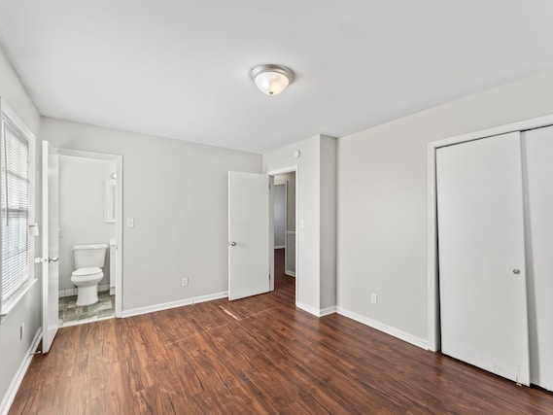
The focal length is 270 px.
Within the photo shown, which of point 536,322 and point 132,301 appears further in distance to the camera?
point 132,301

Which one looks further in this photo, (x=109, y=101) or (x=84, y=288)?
(x=84, y=288)

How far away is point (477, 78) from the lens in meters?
2.06

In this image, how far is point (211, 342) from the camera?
9.12 ft

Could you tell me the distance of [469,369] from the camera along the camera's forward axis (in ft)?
7.46

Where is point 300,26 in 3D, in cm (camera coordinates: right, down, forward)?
(14, -104, 153)

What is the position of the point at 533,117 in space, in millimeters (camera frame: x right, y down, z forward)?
(1988, -700, 2021)

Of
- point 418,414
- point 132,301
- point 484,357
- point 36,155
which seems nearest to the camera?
point 418,414

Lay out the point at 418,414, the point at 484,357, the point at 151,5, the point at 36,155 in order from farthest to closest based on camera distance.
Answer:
the point at 36,155 > the point at 484,357 > the point at 418,414 > the point at 151,5

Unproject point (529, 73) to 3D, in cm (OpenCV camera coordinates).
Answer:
(193, -102, 199)

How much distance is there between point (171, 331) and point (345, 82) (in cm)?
312

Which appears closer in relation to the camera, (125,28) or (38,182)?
(125,28)

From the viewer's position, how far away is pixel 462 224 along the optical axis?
2.42 m

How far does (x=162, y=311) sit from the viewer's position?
3.64 m

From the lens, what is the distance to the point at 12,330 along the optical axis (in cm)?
200

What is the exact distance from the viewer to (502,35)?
1580 millimetres

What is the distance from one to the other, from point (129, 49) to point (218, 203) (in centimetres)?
266

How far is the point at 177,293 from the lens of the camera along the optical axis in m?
3.82

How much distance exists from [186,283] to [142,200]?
132cm

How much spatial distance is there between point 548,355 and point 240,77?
10.3 feet

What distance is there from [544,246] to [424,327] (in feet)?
4.14

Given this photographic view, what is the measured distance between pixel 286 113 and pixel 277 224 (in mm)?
4592

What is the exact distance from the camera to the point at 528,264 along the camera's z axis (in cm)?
206
